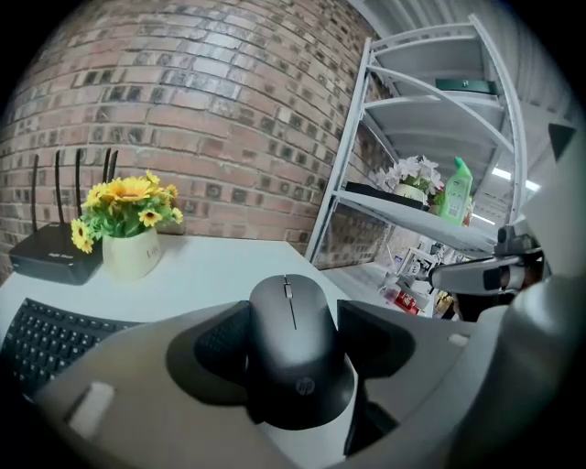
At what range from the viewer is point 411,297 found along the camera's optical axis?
540 millimetres

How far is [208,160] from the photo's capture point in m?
0.327

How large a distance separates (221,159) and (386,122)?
753 mm

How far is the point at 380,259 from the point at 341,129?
1208 millimetres

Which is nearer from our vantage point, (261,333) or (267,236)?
(261,333)

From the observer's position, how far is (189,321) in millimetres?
46

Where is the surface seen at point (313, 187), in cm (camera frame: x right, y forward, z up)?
(8.7, 54.9, 19.4)

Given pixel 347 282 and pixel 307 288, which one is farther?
pixel 347 282

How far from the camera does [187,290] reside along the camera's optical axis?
19.9 centimetres

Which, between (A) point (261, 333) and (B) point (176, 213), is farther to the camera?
(B) point (176, 213)

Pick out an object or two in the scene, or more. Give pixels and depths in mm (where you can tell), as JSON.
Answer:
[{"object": "keyboard", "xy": [51, 339]}, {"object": "black mouse", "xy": [291, 348], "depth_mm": 67}]

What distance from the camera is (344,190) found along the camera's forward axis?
1.917ft

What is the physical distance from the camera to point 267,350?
0.068 metres

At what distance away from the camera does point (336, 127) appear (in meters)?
0.490

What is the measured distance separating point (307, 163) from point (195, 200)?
405mm

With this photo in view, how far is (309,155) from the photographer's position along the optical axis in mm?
483

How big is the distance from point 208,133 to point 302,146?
0.316 m

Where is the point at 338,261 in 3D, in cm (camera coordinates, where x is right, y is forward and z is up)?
(30.0, 86.9, -17.9)
